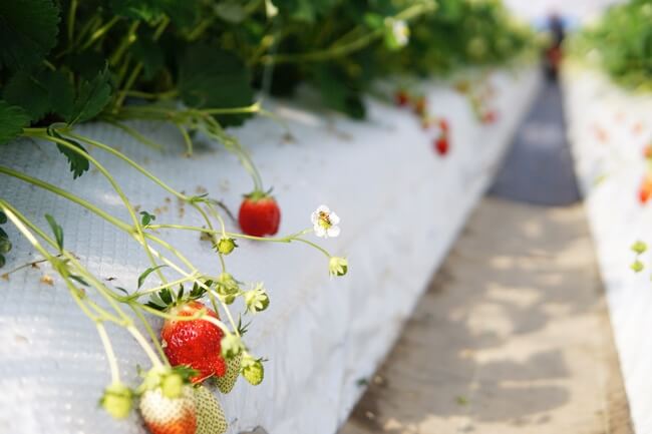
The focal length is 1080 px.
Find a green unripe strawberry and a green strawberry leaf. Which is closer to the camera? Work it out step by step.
Green unripe strawberry: at (230, 375), depth ≈ 60.1 cm
Green strawberry leaf: at (215, 81), depth ≈ 78.6 cm
Comparison: 60.1 < 78.6
Answer: green unripe strawberry
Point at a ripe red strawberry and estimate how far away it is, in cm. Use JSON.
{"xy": [194, 342], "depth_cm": 56.5}
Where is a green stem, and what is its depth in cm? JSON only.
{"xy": [116, 190], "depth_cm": 59.8}
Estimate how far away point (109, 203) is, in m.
0.66
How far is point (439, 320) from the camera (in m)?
0.92
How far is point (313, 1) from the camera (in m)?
0.87
